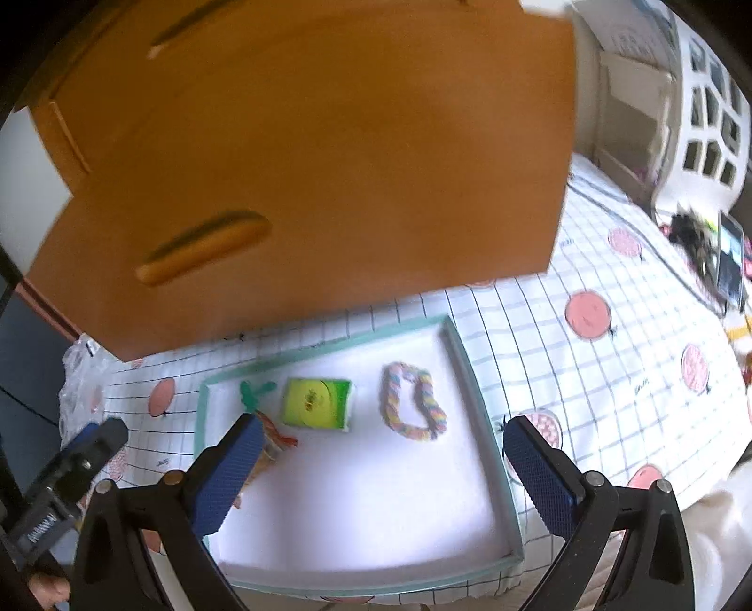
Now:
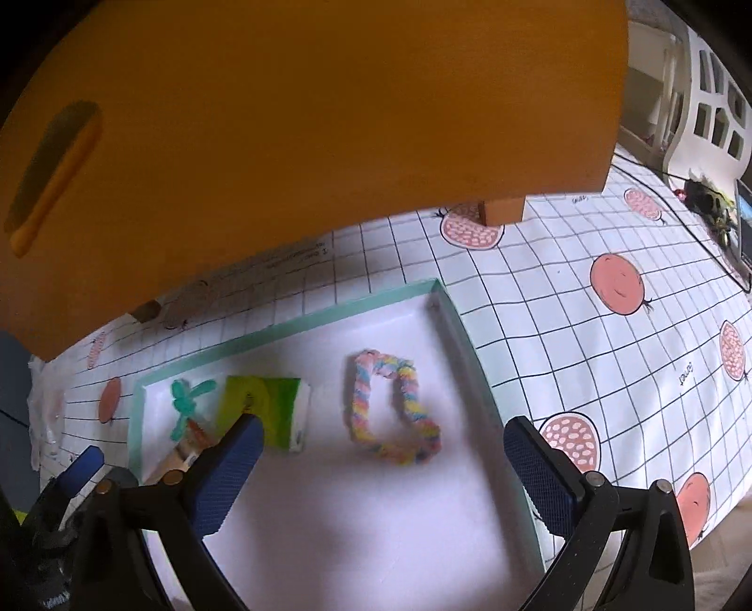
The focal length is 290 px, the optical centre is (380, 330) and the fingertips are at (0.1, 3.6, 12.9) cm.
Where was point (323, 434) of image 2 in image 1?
[364, 420]
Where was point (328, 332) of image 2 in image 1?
[369, 348]
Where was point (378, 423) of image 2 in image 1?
[404, 412]
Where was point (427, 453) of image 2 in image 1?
[438, 434]
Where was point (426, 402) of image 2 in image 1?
[438, 399]
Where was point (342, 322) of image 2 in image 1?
[379, 341]
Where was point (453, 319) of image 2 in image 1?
[457, 343]
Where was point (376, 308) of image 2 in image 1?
[403, 332]
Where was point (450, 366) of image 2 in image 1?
[454, 375]
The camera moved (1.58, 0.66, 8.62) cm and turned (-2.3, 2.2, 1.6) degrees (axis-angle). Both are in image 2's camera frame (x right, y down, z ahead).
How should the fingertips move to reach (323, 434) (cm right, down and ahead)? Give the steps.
In image 1: (364, 420)
Lens distortion: too large to triangulate
Depth ≈ 18.2 cm
Right of the camera ≈ -3.8 cm
Down from the camera ≈ 6.9 cm
From the fingertips = (right, down, depth) - fingertips = (-3.8, 6.9, 18.2) - (0.1, 3.6, 12.9) = (-3.9, 3.3, 5.3) cm
Between the fingers? no
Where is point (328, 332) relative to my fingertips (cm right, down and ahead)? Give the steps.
In image 1: (369, 348)
Lens distortion: small
With the camera's turn undone = (369, 348) rotated by (2.3, -2.2, -1.6) degrees = (358, 337)
Shift in x = 358 - 328 = 30 px
Pixels from centre = 358 - 380 = -22 px
Depth = (focal length · move right - pixels from centre · move ahead) / shift = (290 · 1.58 - (-22) · 8.62) / 30 = (458.2 - (-189.64)) / 30 = 647.84 / 30 = 21.6 cm
Right of the camera = (x - centre x) · depth / focal length = (328 - 380) · 21.6 / 290 = -3.9 cm
Down from the camera = (y - centre y) · depth / focal length = (332 - 330) · 21.6 / 290 = 0.1 cm
From the fingertips = (right, down, depth) - fingertips = (-3.9, 0.1, 21.6) - (0.1, 3.6, 12.9) = (-4.0, -3.5, 8.7) cm
Between the fingers? no
